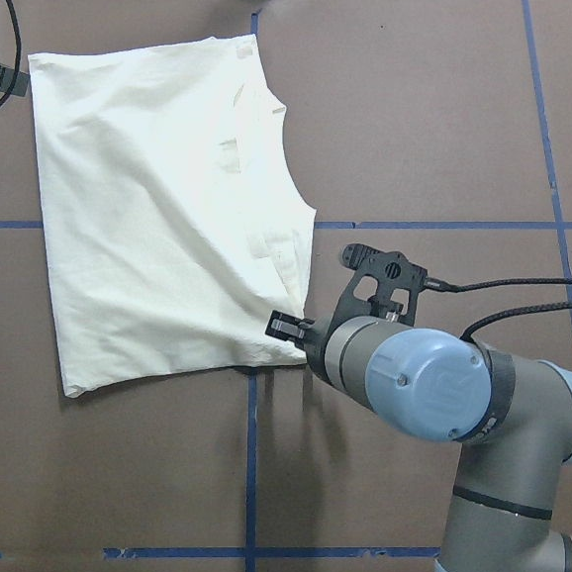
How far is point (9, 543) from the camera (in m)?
0.759
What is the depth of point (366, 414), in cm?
81.5
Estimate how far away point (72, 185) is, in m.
0.897
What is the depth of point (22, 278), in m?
0.866
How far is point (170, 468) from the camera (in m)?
0.790
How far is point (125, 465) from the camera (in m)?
0.789
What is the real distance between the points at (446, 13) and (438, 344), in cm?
73.8
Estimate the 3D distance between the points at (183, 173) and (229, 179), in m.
0.060
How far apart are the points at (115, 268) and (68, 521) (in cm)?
29.9
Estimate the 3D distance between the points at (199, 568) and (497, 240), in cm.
54.1
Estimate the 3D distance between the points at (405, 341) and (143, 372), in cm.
41.1
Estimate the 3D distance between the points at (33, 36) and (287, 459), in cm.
70.3
